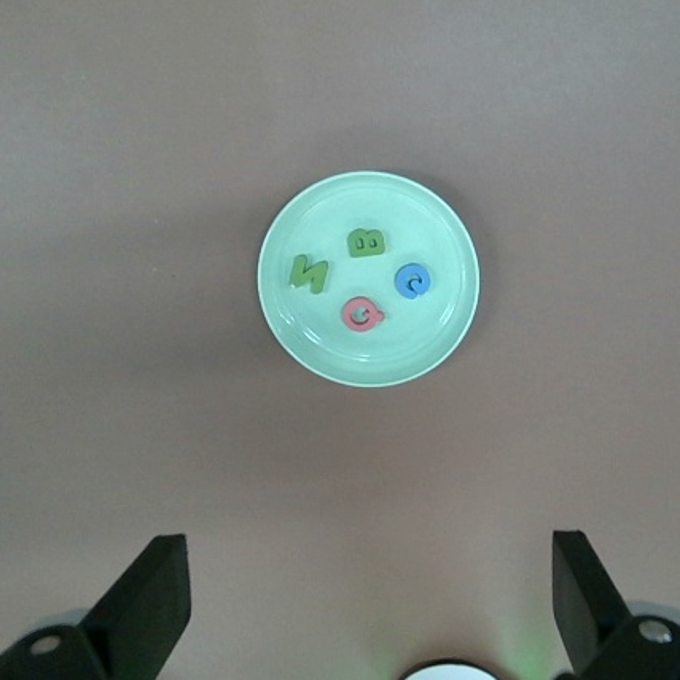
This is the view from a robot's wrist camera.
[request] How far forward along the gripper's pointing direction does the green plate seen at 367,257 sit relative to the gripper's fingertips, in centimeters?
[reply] 41.4 cm
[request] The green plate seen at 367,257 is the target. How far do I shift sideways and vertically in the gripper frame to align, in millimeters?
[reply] Left by 26 mm / up by 70 mm
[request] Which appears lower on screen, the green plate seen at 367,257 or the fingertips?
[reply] The fingertips
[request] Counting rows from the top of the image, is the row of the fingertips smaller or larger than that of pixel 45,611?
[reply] Smaller
